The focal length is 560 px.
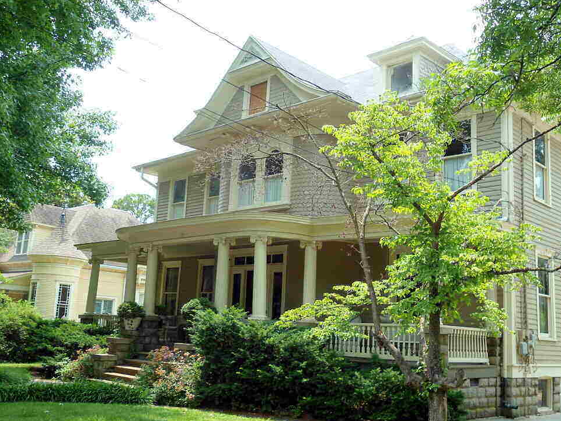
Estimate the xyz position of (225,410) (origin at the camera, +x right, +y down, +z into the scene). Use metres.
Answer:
(-1.08, 3.94, 11.08)

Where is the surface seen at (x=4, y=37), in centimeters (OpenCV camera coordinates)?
(-452, -284, 919)

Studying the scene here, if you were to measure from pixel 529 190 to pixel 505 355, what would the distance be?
3.99 metres

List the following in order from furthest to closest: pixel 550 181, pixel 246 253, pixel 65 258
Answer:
pixel 65 258 → pixel 246 253 → pixel 550 181

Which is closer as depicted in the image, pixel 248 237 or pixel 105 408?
pixel 105 408

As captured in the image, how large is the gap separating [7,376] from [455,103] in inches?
402

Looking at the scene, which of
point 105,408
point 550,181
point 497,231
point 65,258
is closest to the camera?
point 497,231

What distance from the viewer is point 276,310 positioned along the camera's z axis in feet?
55.1

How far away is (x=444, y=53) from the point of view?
15.3 metres

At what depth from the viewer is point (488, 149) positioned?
13.4 meters

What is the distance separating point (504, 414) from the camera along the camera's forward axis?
486 inches

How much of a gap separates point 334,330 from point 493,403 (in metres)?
5.96

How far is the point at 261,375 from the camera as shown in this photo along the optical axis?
35.7ft

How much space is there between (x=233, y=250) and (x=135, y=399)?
7.32 m

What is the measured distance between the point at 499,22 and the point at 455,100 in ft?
3.73

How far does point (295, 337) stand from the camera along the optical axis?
1115 cm

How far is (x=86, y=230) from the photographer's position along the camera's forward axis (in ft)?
107

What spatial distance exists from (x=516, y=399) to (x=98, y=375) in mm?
9884

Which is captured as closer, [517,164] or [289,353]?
[289,353]

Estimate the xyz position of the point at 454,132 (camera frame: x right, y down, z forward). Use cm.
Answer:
(264, -118, 856)

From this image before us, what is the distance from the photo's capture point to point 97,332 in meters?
17.4

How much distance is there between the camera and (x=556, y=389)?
47.2ft

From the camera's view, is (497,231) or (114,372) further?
(114,372)
